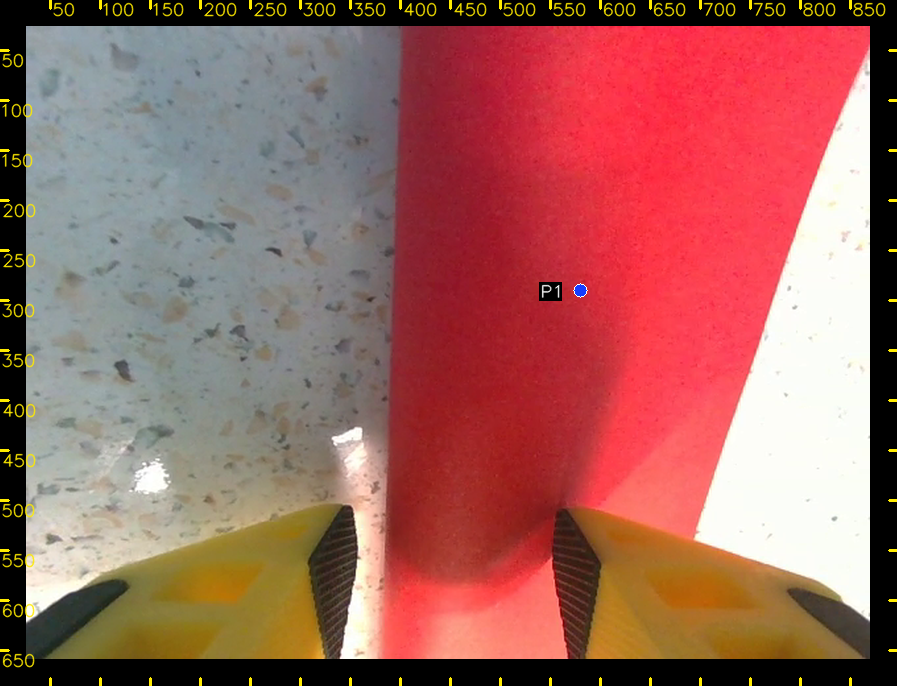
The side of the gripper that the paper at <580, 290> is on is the right.
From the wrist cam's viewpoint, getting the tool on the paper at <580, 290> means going up.
